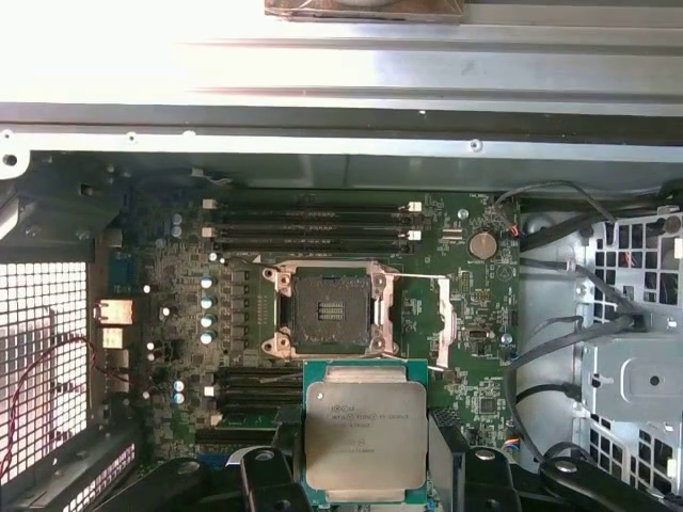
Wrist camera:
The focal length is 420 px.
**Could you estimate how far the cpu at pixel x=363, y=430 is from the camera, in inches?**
5.7 in

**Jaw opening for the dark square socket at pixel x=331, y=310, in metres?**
0.059 m

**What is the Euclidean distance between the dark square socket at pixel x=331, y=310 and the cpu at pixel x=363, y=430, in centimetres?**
17.7 cm

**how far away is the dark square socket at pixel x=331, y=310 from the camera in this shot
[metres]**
0.319 m

